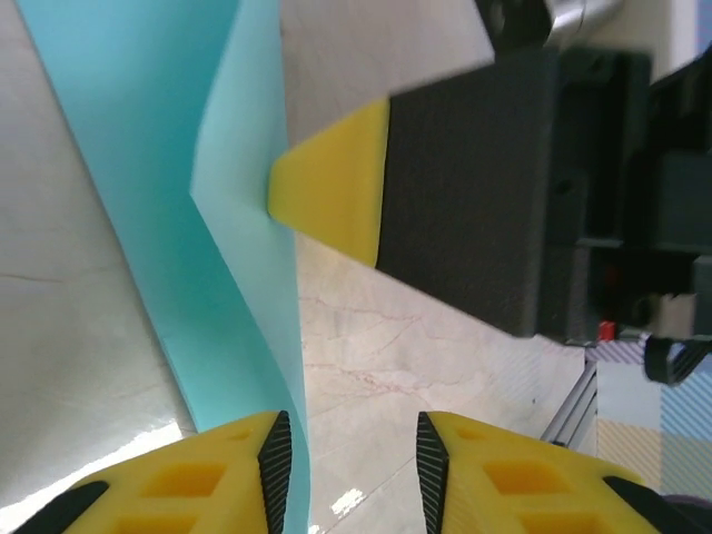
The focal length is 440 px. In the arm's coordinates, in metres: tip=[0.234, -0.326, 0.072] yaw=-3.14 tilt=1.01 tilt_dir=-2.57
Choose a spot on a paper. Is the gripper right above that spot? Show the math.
Paper: pixel (131, 66)
Where the gripper would land: (205, 395)
Error right in the picture ≈ -0.022 m
Error up in the picture ≈ 0.086 m
Picture right, in the arm's axes = (cos(yaw), sin(yaw)) = (cos(-3.14), sin(-3.14)) = (-1.000, -0.002)
Picture up, in the arm's axes = (-sin(yaw), cos(yaw)) = (0.002, -1.000)
Move = error right × picture right + error up × picture up = -0.022 × (-1.000, -0.002) + 0.086 × (0.002, -1.000) = (0.022, -0.086) m
Target = tip + move = (0.234, -0.326) + (0.022, -0.086) = (0.256, -0.412) m
Distance to move = √(0.022² + (-0.086)²) = 0.089 m
Lined up (within 0.02 m)? 0.089 ≥ 0.02, so no
